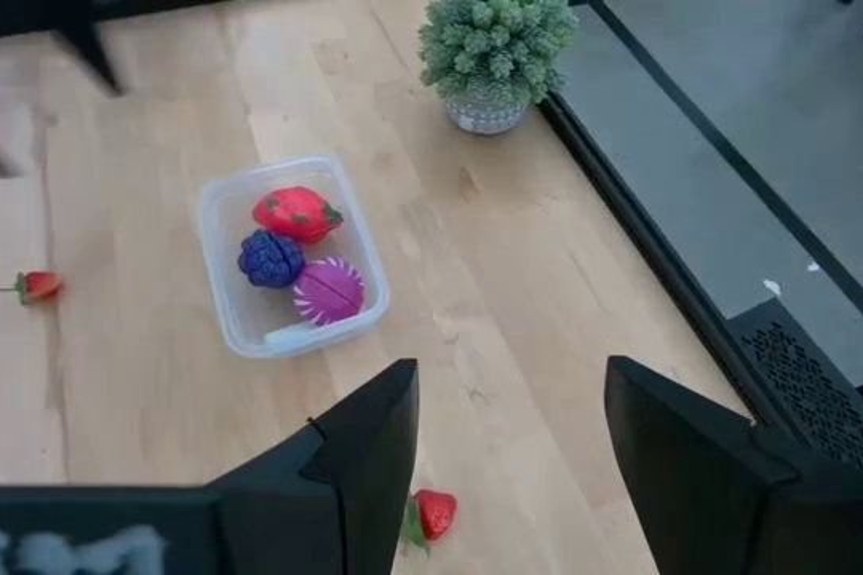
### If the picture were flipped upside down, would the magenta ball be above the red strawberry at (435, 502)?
No

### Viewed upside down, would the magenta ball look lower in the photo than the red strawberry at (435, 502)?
Yes

